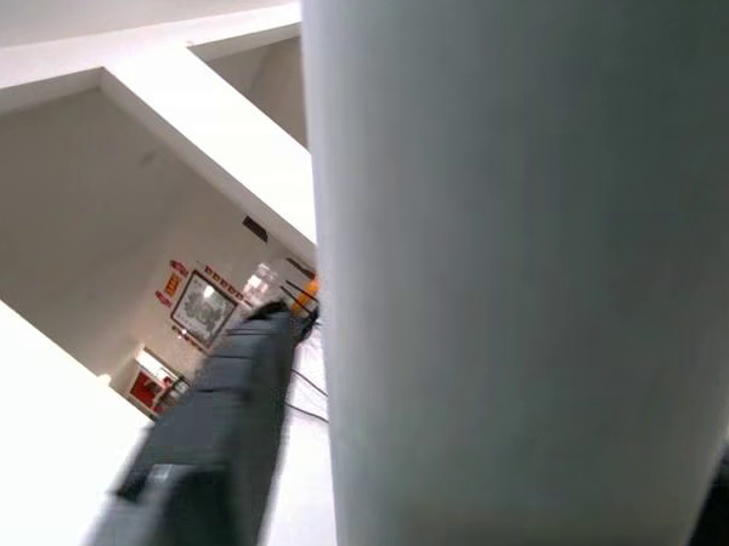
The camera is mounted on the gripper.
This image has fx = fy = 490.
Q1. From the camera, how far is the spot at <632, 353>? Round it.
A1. 4 centimetres

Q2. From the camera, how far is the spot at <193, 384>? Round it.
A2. 7 centimetres

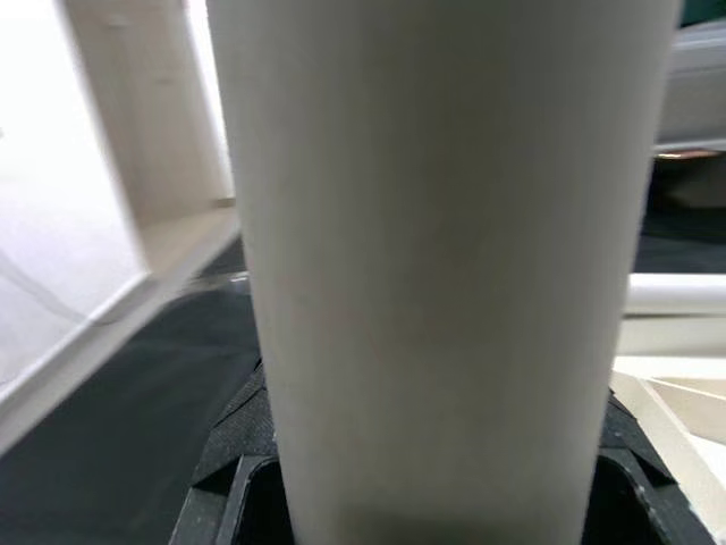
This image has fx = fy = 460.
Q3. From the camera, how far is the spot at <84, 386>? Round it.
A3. 44 centimetres

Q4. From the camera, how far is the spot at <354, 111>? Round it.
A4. 4 centimetres

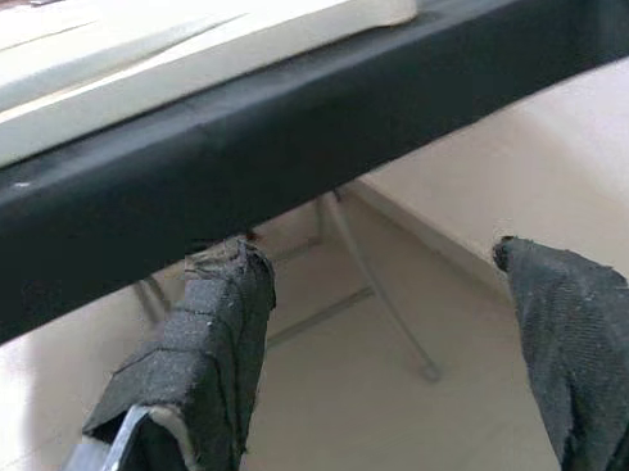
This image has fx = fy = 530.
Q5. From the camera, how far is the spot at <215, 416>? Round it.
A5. 7 centimetres

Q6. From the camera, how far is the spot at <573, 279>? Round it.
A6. 8 centimetres

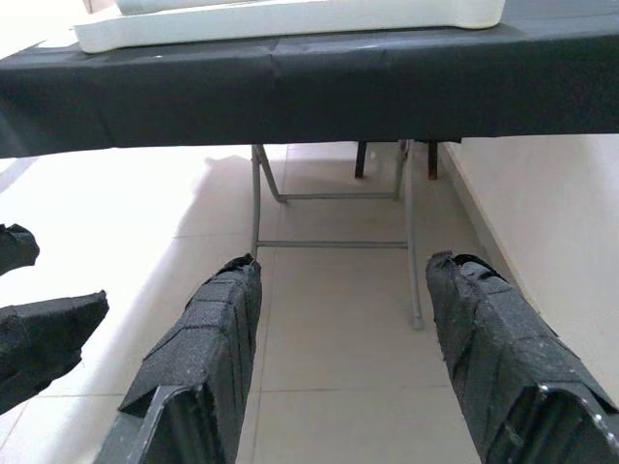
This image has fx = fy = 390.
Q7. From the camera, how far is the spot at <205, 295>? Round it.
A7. 8 centimetres

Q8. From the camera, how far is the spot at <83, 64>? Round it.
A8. 53 centimetres

